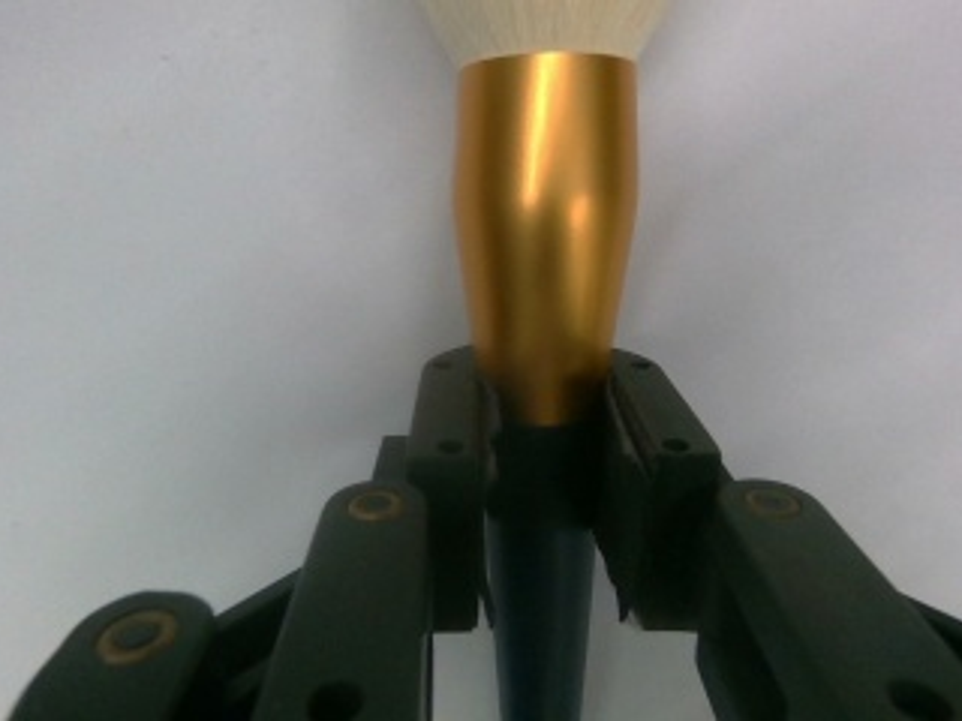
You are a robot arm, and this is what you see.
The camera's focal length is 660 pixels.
Depth of the glossy gold metal ferrule from the viewer? A rough figure will do.
In camera coordinates, the glossy gold metal ferrule has a depth of 7 centimetres.
Measure the width of the glossy gold metal ferrule from the image. A rough figure will do.
The glossy gold metal ferrule measures 2 centimetres across.
Please, the length of the glossy gold metal ferrule? A rough figure will do.
In the real world, the longest dimension of the glossy gold metal ferrule is about 4 centimetres.
